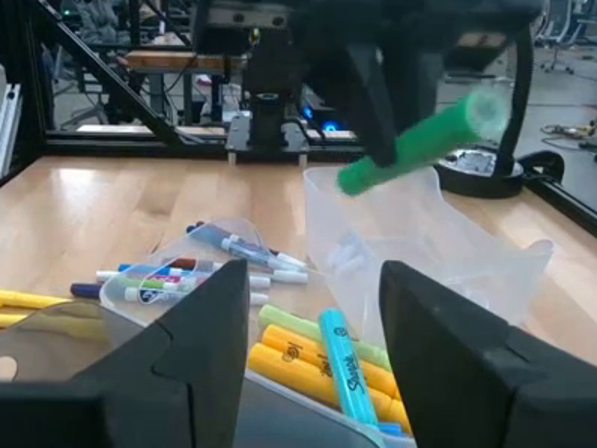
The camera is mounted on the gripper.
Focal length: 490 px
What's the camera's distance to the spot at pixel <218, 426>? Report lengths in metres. Roughly 0.078 metres
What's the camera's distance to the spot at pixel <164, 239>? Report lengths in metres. Roughly 0.511 metres
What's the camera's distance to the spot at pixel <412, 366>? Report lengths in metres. Roughly 0.088 metres
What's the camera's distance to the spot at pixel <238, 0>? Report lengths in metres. Roughly 0.223 metres
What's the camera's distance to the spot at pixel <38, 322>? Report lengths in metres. Roughly 0.357 metres
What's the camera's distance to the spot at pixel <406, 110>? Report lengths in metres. Roughly 0.237 metres
